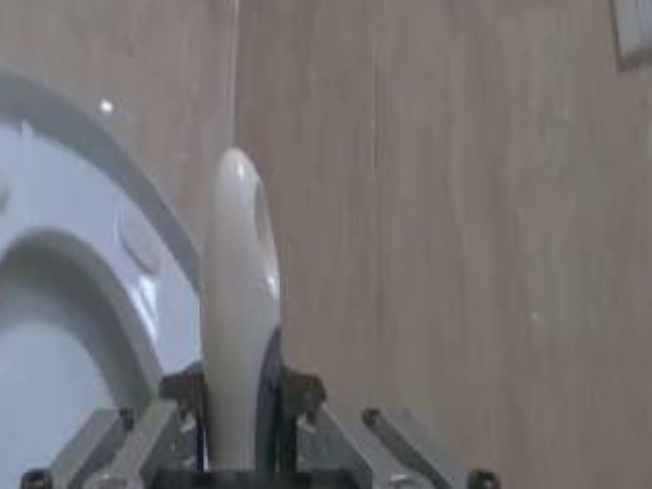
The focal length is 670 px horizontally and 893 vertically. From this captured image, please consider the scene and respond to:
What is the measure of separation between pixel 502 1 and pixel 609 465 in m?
0.41

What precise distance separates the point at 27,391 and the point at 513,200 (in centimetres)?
55.6

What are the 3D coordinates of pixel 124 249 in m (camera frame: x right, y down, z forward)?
(-0.149, 0.003, 0.469)

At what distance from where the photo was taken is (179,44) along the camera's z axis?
0.95 metres

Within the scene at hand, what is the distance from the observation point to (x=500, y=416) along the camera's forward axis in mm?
746

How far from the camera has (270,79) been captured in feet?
3.39

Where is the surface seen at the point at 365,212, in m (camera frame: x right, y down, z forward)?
(0.043, -0.032, 0.886)

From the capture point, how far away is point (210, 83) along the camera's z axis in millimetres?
998

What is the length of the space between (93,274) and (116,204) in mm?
49

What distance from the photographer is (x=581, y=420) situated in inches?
27.75

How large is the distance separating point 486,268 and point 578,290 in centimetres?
9.7

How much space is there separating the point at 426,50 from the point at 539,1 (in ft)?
0.46

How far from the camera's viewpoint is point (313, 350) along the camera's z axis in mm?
888

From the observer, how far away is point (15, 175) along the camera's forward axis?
1.334 ft

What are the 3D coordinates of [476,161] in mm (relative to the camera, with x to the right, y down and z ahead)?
(169, -75, 817)

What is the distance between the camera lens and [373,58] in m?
0.93

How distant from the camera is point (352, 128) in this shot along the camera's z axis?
92.7cm

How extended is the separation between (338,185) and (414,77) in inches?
5.78
